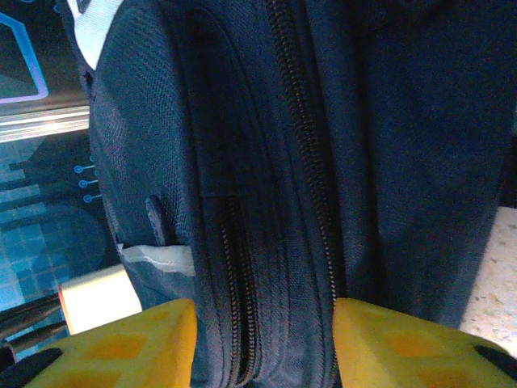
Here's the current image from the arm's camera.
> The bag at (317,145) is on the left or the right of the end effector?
right
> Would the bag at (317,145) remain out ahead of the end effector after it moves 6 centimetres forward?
No
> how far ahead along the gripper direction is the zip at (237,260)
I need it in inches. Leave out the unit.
0.8
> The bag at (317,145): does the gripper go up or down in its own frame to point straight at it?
up
